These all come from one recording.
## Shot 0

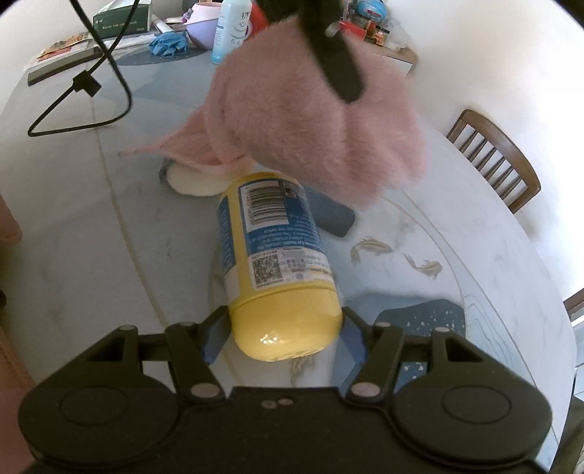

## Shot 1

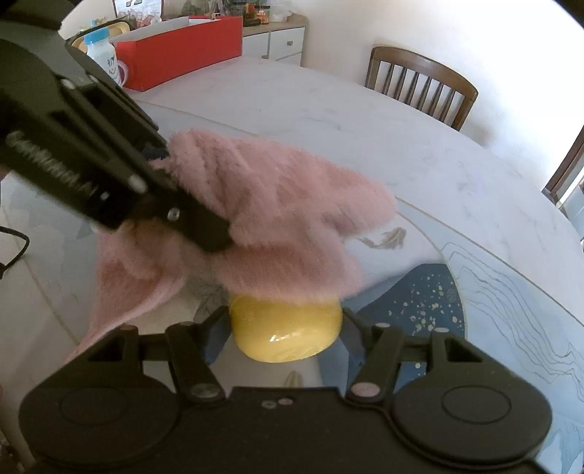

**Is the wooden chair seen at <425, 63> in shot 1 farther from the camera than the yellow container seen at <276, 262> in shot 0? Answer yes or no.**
yes

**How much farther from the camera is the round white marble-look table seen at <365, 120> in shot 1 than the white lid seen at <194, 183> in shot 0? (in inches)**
6.2 inches

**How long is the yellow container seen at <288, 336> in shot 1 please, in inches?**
2.0 inches

